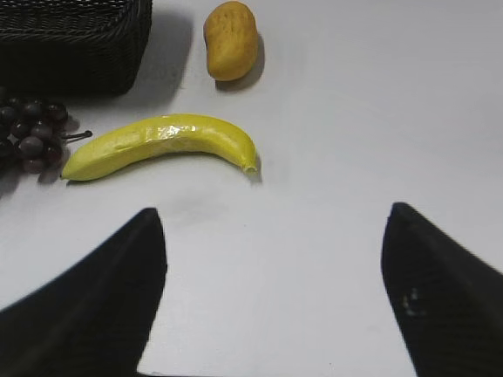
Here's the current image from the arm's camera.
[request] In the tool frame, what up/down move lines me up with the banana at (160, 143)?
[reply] Go 7 centimetres down.
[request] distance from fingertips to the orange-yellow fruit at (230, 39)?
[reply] roughly 34 centimetres
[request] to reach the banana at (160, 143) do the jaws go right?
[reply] no
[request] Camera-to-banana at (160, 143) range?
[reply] The depth is 37 centimetres.
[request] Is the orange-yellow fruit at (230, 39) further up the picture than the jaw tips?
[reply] Yes.
